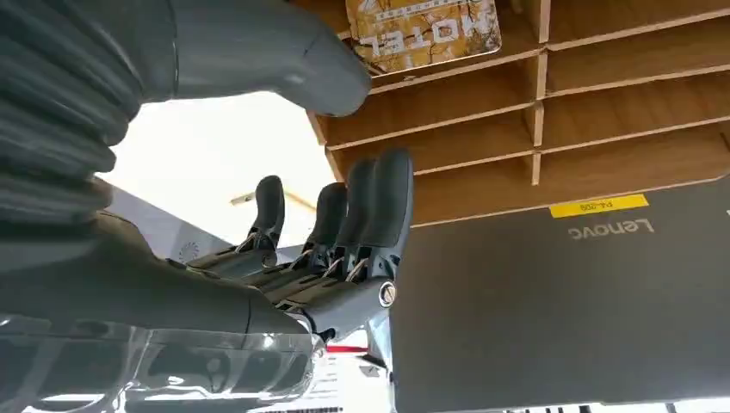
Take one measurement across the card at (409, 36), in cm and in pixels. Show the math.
True size ≈ 5.6 cm
Edge pixels: (351, 36), (500, 36)
Size in the image = 500 - 351 = 149 px
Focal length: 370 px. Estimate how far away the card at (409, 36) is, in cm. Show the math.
Distance from the camera = focal length * true size / size in the image = 370 * 5.6 / 149 = 13.9 cm
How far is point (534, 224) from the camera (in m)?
0.305
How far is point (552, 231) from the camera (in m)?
0.299
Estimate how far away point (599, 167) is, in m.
0.202
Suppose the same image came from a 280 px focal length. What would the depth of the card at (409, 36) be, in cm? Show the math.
Distance from the camera = focal length * true size / size in the image = 280 * 5.6 / 149 = 10.5 cm
